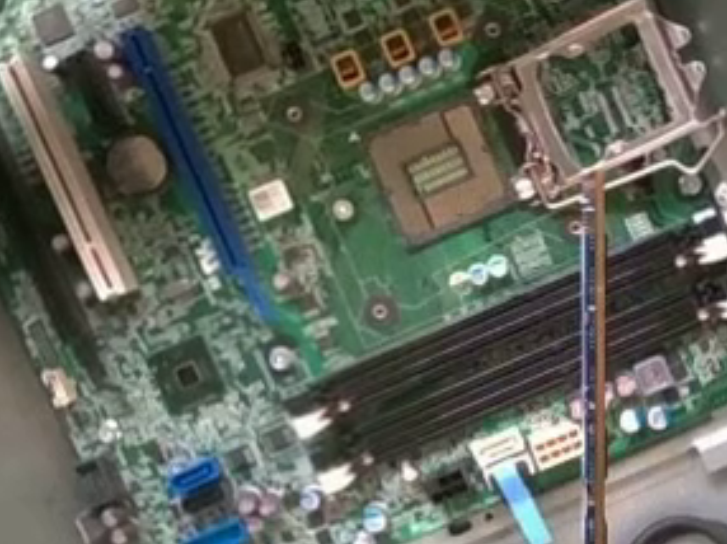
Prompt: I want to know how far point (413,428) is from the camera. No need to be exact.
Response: 355 mm.

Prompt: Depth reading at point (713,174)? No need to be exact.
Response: 348 mm.

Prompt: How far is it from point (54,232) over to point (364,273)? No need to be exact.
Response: 107 mm.

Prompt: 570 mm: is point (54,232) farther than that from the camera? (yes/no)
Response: No.

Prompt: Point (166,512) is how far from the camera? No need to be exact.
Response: 374 mm.

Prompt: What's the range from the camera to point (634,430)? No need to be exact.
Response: 345 mm.

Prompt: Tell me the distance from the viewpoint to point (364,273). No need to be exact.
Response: 359 mm.

